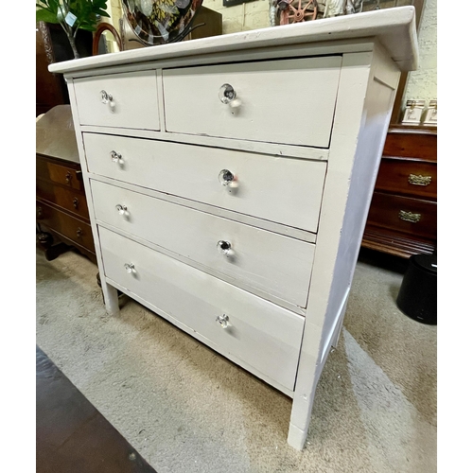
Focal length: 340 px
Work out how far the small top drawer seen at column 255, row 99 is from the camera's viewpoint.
~0.88 meters
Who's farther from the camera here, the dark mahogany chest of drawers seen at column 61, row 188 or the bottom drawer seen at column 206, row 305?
the dark mahogany chest of drawers
